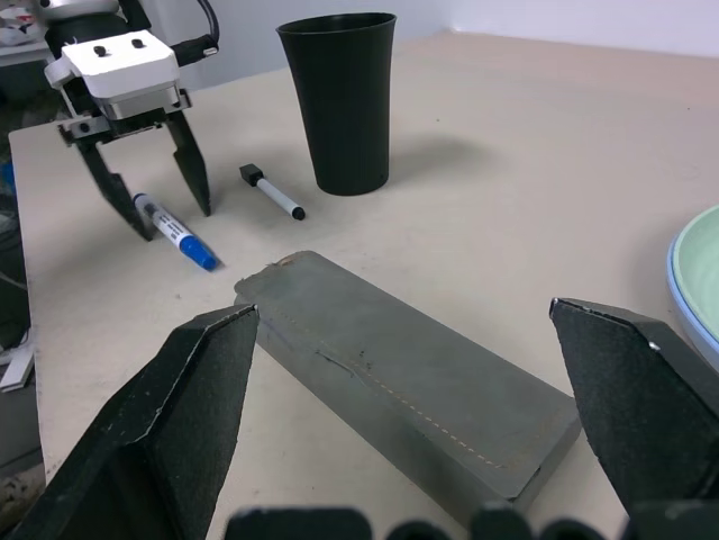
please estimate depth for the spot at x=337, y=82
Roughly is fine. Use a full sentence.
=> Along the camera's viewing axis, the spot at x=337, y=82 is 27 centimeters out.
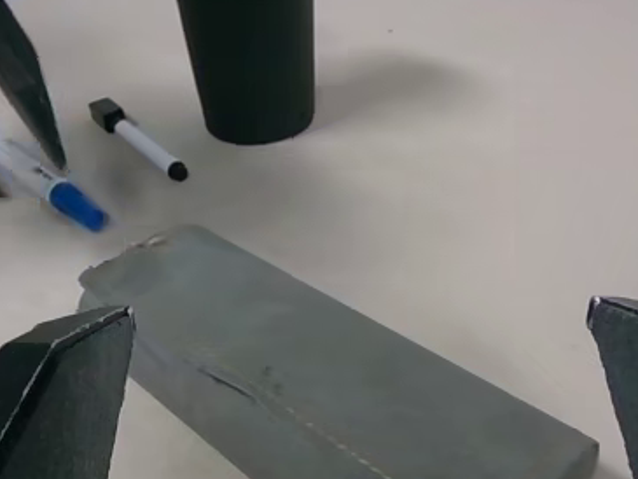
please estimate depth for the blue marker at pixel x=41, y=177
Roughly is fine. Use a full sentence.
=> Along the camera's viewing axis, the blue marker at pixel x=41, y=177 is 31 centimeters out.
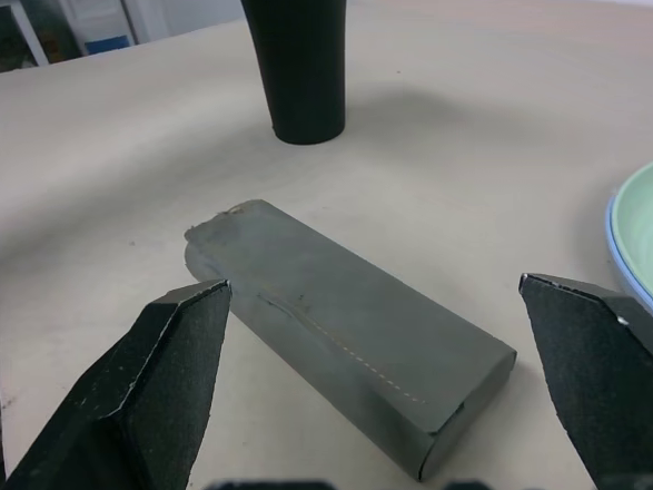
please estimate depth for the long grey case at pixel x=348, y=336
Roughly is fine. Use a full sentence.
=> Along the camera's viewing axis, the long grey case at pixel x=348, y=336 is 15 centimeters out.
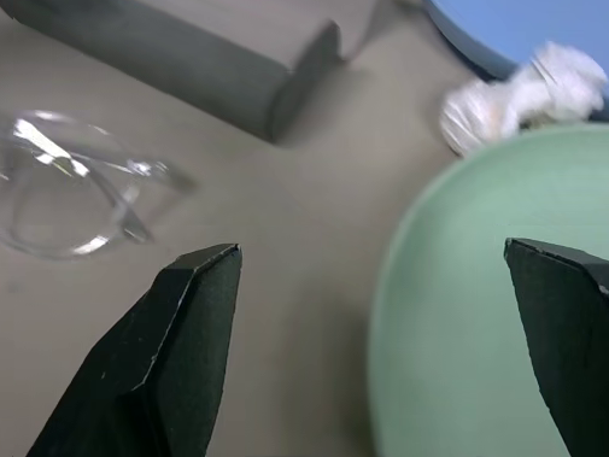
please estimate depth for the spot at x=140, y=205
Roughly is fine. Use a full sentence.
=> Along the camera's viewing axis, the spot at x=140, y=205 is 17 centimeters out.
